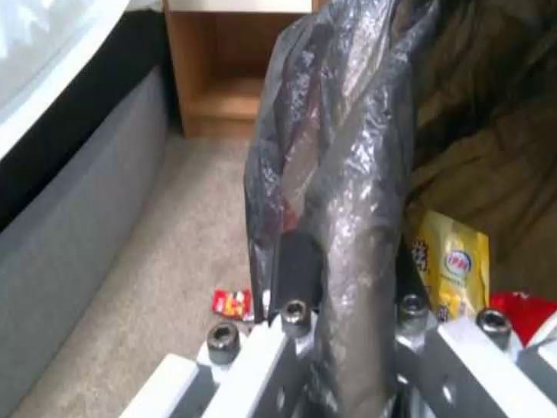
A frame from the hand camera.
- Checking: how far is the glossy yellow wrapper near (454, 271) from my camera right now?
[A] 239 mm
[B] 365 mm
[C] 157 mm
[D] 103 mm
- [A]
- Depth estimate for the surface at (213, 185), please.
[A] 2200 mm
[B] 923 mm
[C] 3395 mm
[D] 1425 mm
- [B]
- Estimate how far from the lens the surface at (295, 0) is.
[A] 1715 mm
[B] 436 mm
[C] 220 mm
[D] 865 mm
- [D]
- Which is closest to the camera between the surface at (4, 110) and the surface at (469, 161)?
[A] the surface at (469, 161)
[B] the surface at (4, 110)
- [A]
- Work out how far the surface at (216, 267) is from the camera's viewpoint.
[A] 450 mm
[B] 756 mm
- [B]
